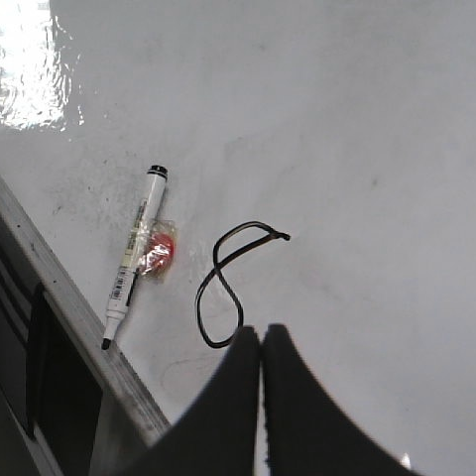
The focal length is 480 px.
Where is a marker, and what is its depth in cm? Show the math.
Pixel: (122, 292)
Endpoints: (104, 349), (160, 166)
Span in the image = √((160 - 104)² + (349 - 166)²) = 191 px
Physical span ≈ 14.5 cm
Depth = focal length · physical span / span in the image = 480 · 14.5 / 191 = 36.4 cm
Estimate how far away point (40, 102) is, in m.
0.493
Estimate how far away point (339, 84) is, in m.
0.366
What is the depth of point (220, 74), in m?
0.414
